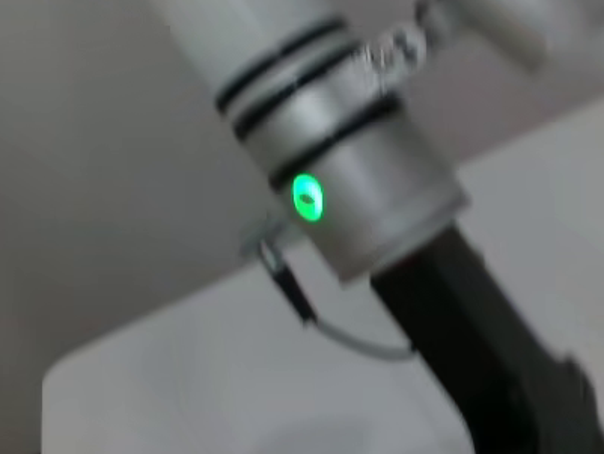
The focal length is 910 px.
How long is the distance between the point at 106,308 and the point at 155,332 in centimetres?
81.0

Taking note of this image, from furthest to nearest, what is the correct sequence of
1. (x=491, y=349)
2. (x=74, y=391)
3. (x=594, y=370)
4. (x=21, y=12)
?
1. (x=21, y=12)
2. (x=74, y=391)
3. (x=594, y=370)
4. (x=491, y=349)

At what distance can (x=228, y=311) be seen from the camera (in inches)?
31.87

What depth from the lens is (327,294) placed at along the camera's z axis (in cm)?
76.6

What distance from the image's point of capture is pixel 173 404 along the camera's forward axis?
0.71m

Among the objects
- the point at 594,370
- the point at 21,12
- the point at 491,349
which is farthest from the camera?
the point at 21,12

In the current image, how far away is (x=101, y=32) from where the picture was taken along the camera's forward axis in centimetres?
132.1

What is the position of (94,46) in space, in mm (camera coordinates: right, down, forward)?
(-307, -267, 1333)

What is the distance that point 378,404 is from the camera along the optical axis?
0.61 metres

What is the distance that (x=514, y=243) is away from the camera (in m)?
0.71

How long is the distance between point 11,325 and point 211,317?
919 mm

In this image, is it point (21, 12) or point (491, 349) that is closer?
point (491, 349)

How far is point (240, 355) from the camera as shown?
73.6 centimetres

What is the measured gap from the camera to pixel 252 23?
348 mm

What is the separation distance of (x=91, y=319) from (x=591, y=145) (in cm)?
105.1

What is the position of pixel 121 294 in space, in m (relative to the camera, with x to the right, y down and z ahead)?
(-0.316, 0.118, 1.590)

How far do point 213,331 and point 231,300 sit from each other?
0.04 metres

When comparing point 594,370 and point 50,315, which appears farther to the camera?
point 50,315

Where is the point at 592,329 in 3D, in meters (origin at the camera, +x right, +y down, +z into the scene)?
(0.186, 0.065, 0.595)

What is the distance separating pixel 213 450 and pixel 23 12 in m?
0.88

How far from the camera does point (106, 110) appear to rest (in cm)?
138.8

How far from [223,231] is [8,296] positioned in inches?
15.78

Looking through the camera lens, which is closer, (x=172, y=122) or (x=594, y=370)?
(x=594, y=370)
